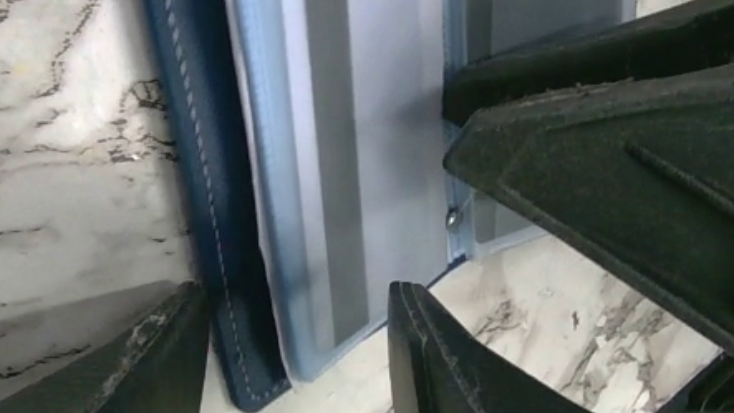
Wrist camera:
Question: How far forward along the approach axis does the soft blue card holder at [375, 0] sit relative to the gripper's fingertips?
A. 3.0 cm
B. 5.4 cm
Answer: B

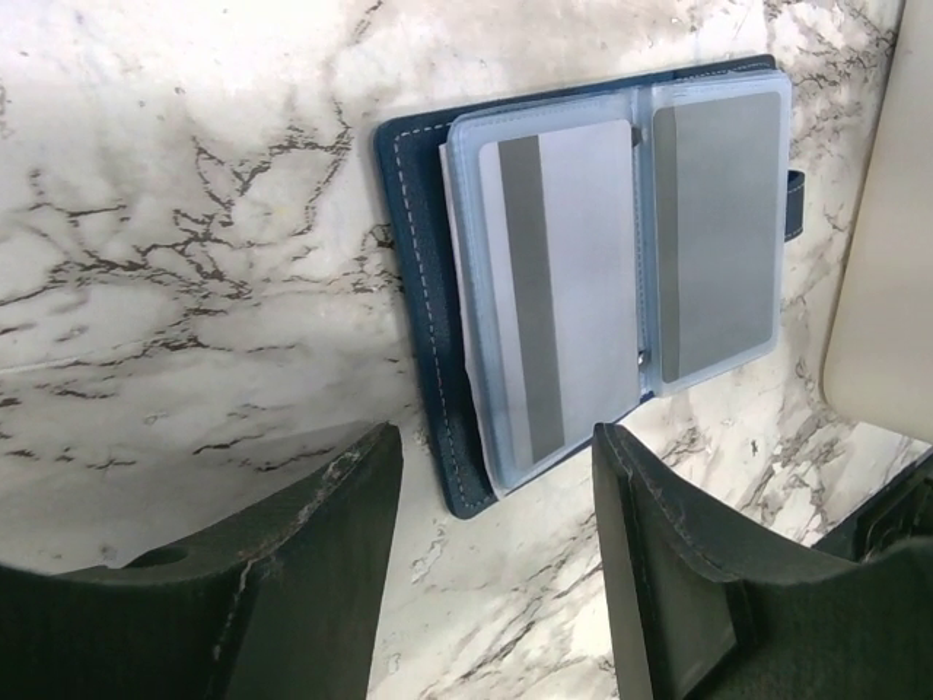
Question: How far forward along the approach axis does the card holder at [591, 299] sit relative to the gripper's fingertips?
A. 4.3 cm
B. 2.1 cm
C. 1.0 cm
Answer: A

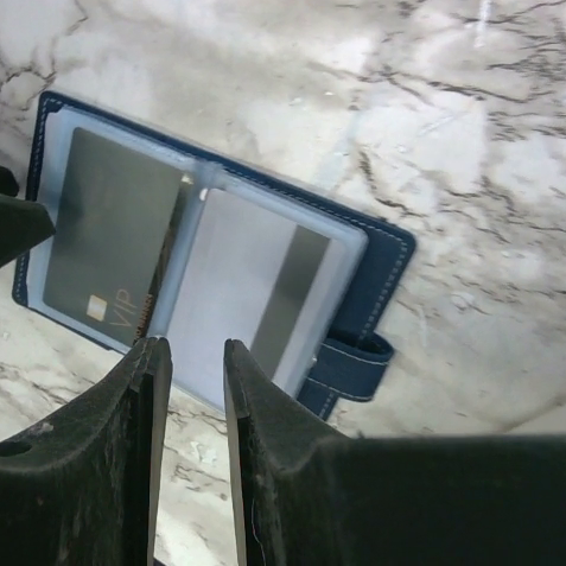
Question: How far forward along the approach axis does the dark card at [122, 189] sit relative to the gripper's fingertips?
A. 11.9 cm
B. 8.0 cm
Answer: B

